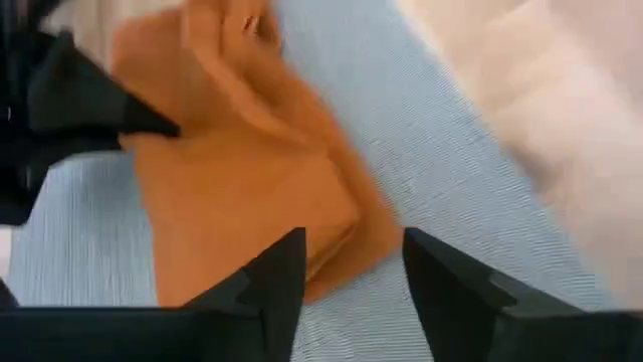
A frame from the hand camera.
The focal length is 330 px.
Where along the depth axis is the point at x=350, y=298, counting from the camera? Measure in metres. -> 0.141 metres.
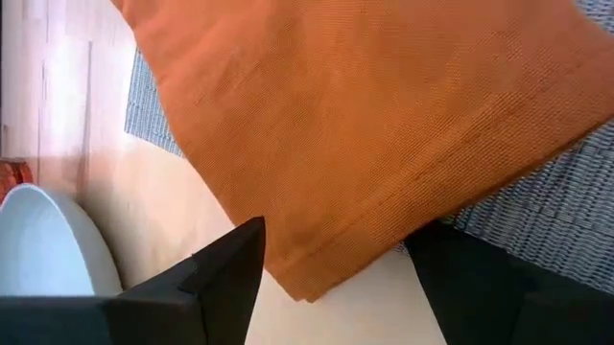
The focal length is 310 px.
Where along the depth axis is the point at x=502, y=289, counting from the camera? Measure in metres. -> 0.061 metres.
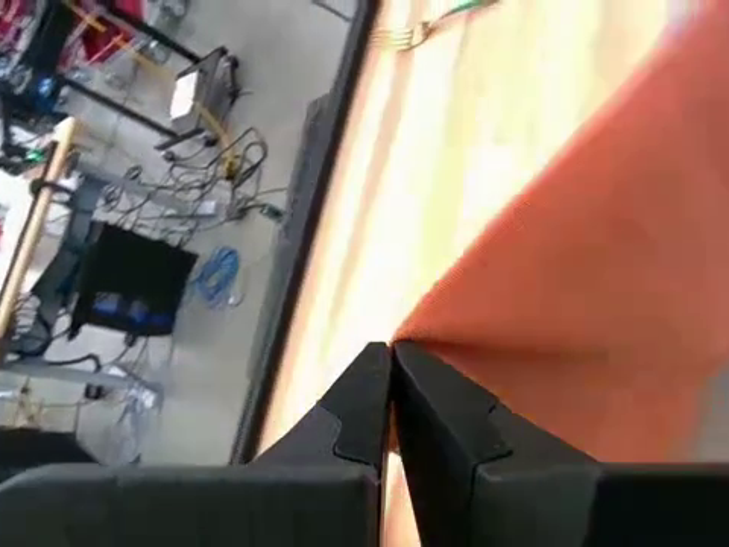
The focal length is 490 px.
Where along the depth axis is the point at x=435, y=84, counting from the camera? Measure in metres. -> 0.486 metres.
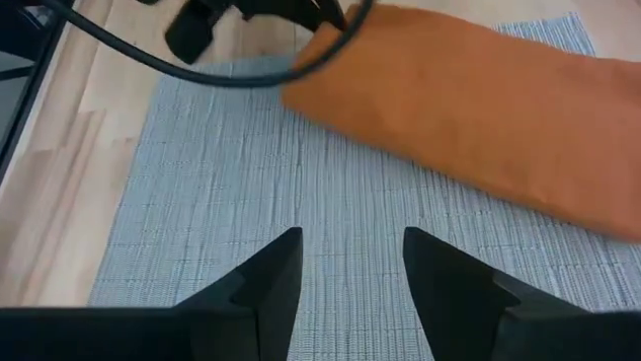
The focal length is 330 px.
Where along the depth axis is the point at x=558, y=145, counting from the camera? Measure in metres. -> 0.192 metres.
